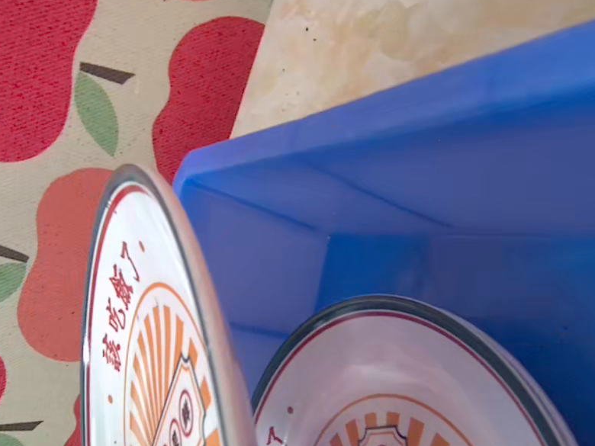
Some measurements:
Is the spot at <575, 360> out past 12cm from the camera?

Yep.

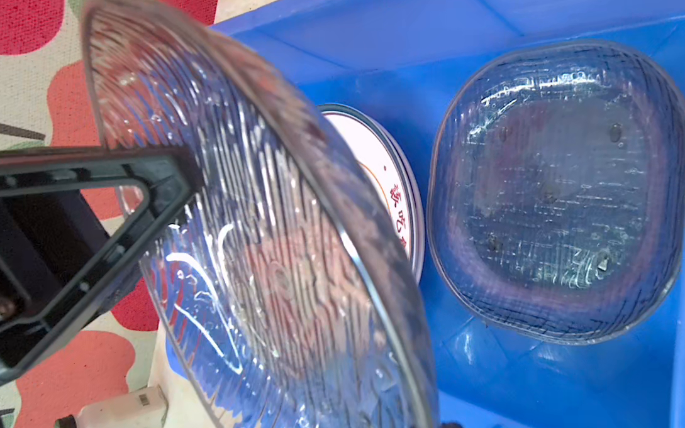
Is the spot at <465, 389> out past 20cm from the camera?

Yep.

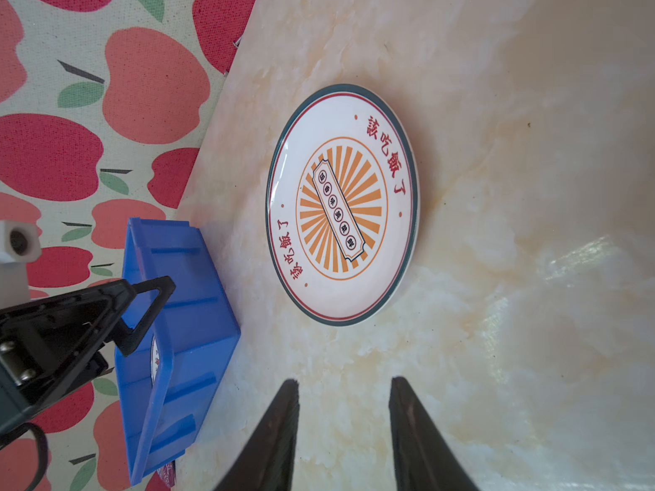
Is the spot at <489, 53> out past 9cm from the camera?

Yep.

